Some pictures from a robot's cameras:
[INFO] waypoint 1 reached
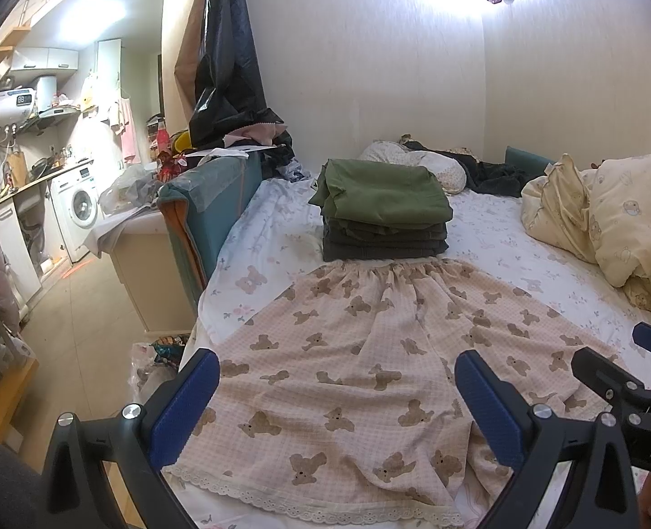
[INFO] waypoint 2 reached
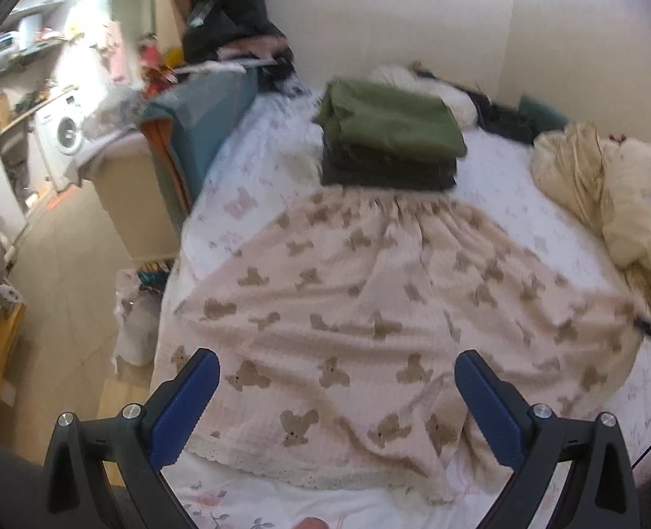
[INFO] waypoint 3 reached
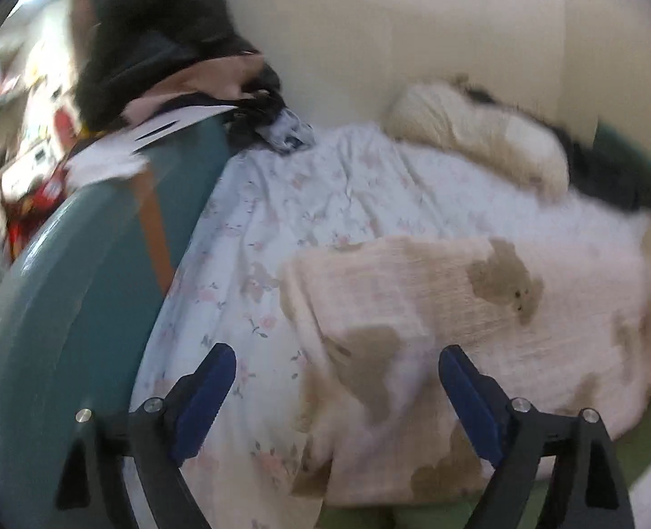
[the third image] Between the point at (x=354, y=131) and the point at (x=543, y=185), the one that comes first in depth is the point at (x=543, y=185).
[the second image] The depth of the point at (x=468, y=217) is 469 mm.
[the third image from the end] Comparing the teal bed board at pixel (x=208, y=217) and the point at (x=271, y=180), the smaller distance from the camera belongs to the teal bed board at pixel (x=208, y=217).
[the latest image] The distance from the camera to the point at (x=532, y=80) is 756 mm.
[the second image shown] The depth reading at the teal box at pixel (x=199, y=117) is 398 mm.
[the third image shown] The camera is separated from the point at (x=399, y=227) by 453 mm.
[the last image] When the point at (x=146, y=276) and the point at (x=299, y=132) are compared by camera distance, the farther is the point at (x=299, y=132).
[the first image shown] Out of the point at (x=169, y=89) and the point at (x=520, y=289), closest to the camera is the point at (x=520, y=289).
